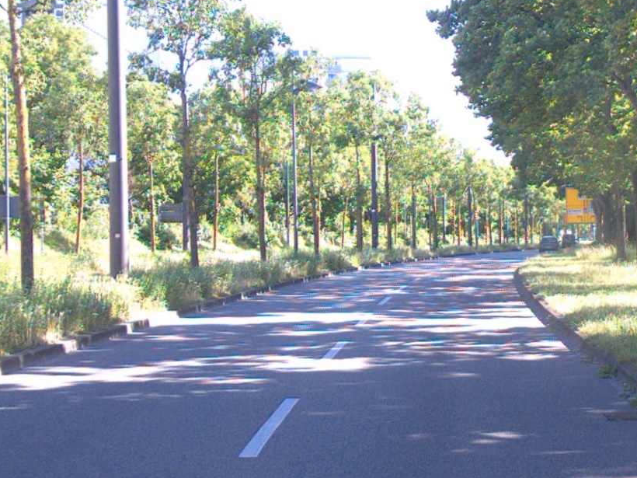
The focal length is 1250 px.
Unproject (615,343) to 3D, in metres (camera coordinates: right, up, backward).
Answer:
(3.52, -1.19, -14.68)

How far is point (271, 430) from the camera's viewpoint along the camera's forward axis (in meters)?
9.80

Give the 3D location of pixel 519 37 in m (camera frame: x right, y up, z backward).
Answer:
(4.62, 4.43, -28.62)

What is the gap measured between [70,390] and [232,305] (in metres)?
14.0

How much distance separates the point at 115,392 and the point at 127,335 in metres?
6.62

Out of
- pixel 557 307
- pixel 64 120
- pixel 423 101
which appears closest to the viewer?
pixel 557 307

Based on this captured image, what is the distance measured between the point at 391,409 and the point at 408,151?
68.7 metres

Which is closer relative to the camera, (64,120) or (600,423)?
(600,423)

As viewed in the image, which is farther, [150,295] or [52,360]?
[150,295]

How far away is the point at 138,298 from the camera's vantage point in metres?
21.4

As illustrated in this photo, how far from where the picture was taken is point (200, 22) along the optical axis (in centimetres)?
2997

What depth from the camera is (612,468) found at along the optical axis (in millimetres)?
8141

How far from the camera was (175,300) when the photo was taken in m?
23.6

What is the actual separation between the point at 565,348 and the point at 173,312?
8299 mm

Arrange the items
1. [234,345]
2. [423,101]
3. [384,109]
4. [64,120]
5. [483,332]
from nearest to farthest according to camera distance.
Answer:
[234,345] < [483,332] < [64,120] < [384,109] < [423,101]

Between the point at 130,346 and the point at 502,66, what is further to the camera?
the point at 502,66

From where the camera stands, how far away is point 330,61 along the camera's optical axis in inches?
1921

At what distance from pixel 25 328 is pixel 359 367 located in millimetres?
4118

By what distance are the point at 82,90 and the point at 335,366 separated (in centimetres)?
3601

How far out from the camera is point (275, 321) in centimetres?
2165

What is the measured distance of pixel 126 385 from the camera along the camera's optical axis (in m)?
12.7

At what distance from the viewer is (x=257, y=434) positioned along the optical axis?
9591mm

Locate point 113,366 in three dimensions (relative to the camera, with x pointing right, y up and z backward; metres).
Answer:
(-2.32, -1.37, -14.53)
